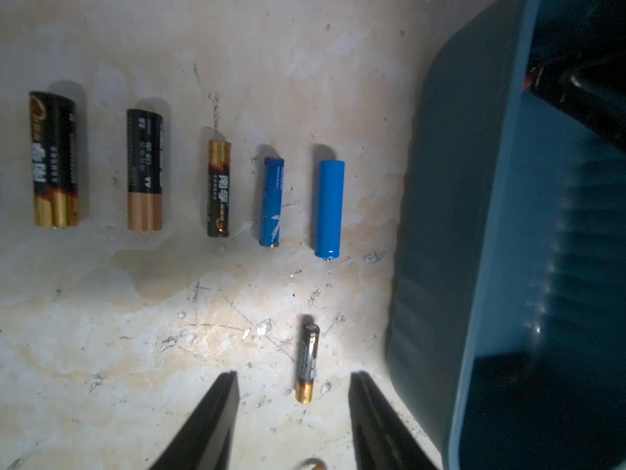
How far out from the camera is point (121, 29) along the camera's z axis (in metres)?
0.109

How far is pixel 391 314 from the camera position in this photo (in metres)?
0.175

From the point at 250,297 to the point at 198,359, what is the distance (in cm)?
4.1

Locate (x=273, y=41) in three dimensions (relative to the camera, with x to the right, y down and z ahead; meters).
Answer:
(-0.020, -0.089, 0.129)

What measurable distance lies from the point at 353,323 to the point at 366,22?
0.527 feet

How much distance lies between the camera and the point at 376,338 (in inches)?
6.86

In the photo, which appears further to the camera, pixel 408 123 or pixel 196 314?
pixel 408 123

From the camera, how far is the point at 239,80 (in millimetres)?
126

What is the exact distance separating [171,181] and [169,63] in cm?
5.0

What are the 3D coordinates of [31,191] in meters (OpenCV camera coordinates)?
(-0.121, -0.017, 0.107)

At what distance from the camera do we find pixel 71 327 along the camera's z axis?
0.390 feet

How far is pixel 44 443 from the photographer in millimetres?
122

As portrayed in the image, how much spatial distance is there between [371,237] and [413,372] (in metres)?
0.071

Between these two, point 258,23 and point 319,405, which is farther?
point 319,405

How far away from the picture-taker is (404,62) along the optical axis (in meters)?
0.152

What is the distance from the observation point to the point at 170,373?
136 millimetres

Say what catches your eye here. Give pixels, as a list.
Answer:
- box wall (463, 203)

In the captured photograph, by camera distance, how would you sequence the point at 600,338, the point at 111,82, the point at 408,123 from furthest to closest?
the point at 600,338
the point at 408,123
the point at 111,82
